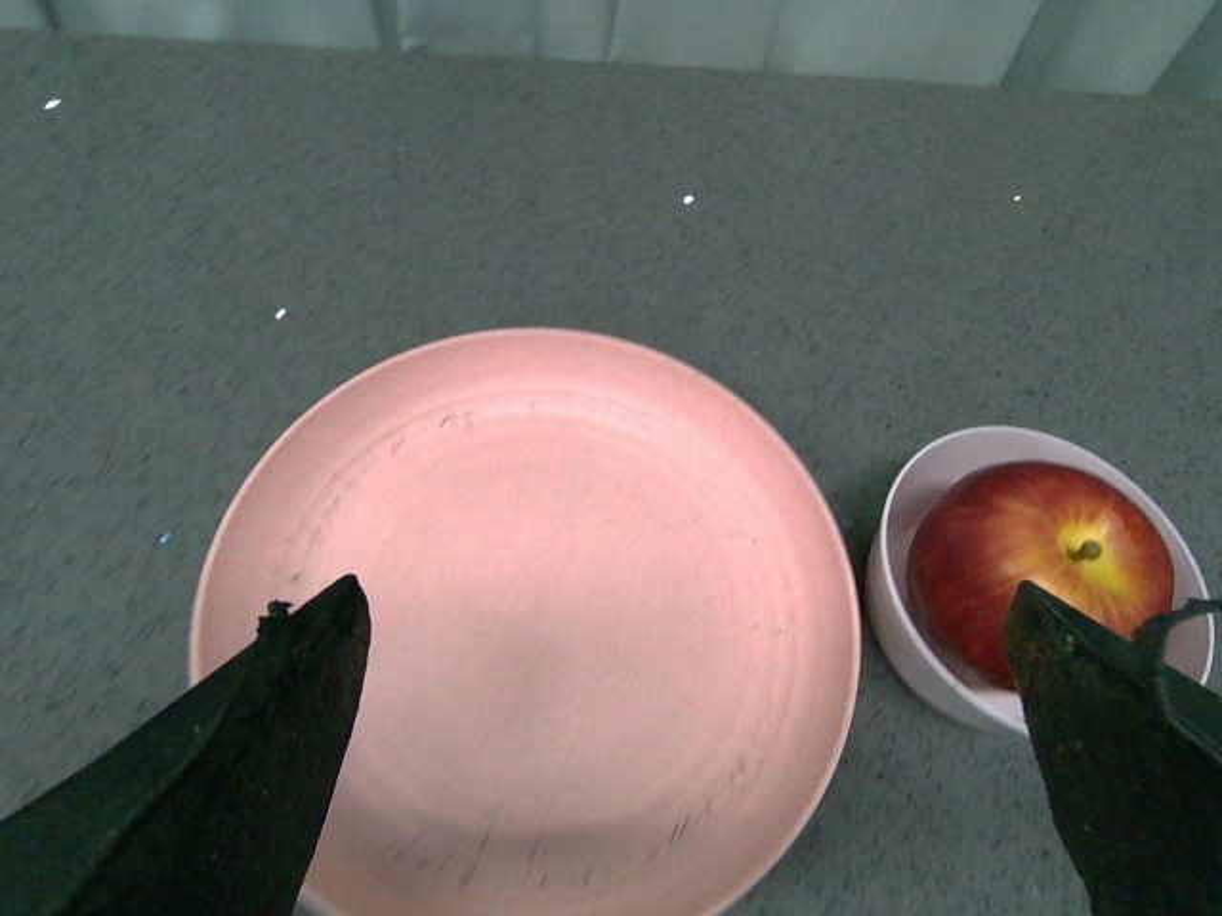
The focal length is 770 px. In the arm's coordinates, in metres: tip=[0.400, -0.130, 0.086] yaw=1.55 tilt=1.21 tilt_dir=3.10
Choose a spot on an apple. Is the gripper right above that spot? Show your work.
Apple: pixel (1041, 554)
Spot straight below the gripper: (590, 880)
Gap right in the image ≈ 0.131 m
Gap up in the image ≈ 0.080 m
Image right, in the arm's axes = (cos(yaw), sin(yaw)) = (cos(1.55), sin(1.55)) = (0.021, 1.000)
Image up, in the arm's axes = (-sin(yaw), cos(yaw)) = (-1.000, 0.021)
Move = gap right × image right + gap up × image up = 0.131 × (0.021, 1.000) + 0.080 × (-1.000, 0.021) = (-0.077, 0.133) m
New position = tip + move = (0.400, -0.130) + (-0.077, 0.133) = (0.323, 0.003) m
Length of the move = √((-0.077)² + 0.133²) = 0.154 m
Lined up (within 0.02 m)? 0.154 ≥ 0.02, so no
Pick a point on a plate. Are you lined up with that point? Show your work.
Plate: pixel (526, 611)
Spot straight below the gripper: (590, 880)
Gap right in the image ≈ -0.027 m
Gap up in the image ≈ 0.085 m
Image right, in the arm's axes = (cos(yaw), sin(yaw)) = (cos(1.55), sin(1.55)) = (0.021, 1.000)
Image up, in the arm's axes = (-sin(yaw), cos(yaw)) = (-1.000, 0.021)
Move = gap right × image right + gap up × image up = -0.027 × (0.021, 1.000) + 0.085 × (-1.000, 0.021) = (-0.086, -0.025) m
New position = tip + move = (0.400, -0.130) + (-0.086, -0.025) = (0.314, -0.155) m
Length of the move = √((-0.086)² + (-0.025)²) = 0.090 m
Lined up (within 0.02 m)? 0.090 ≥ 0.02, so no
